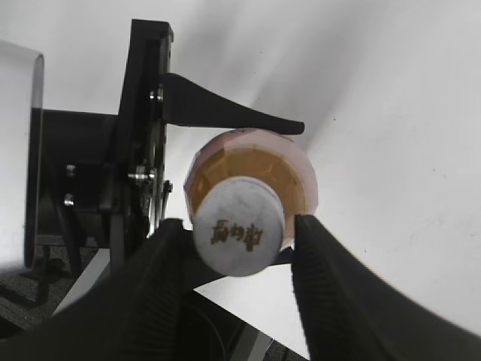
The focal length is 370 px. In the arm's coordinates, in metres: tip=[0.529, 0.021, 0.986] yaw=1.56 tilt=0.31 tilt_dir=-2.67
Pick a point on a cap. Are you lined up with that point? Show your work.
Cap: at (239, 235)
Going straight down, the gripper lands at: (238, 244)
Gap right in the image ≈ 0.002 m
Gap up in the image ≈ 0.007 m
Image right, in the arm's axes = (cos(yaw), sin(yaw)) = (cos(1.56), sin(1.56)) = (0.011, 1.000)
Image up, in the arm's axes = (-sin(yaw), cos(yaw)) = (-1.000, 0.011)
Move = gap right × image right + gap up × image up = 0.002 × (0.011, 1.000) + 0.007 × (-1.000, 0.011) = (-0.007, 0.002) m
New position = tip + move = (0.529, 0.021) + (-0.007, 0.002) = (0.522, 0.023) m
Distance to move = √((-0.007)² + 0.002²) = 0.007 m
Lined up (within 0.02 m)? 0.007 < 0.02, so yes
